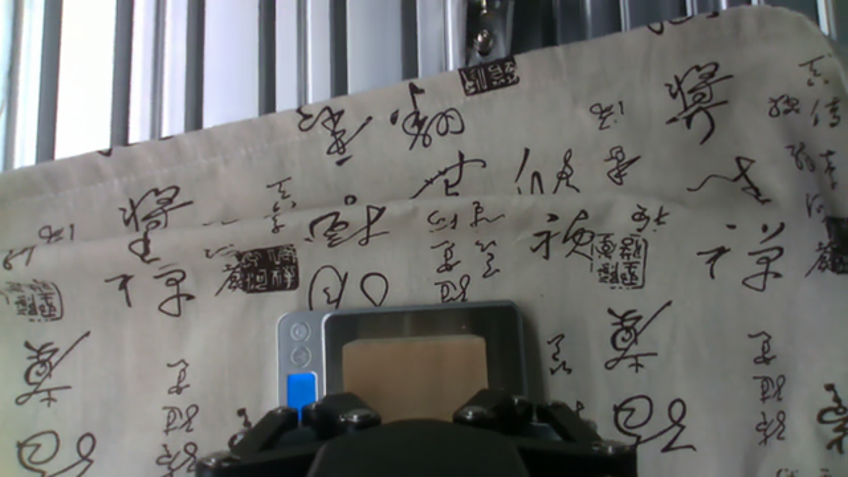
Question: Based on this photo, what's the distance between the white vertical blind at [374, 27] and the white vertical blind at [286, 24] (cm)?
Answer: 4.8

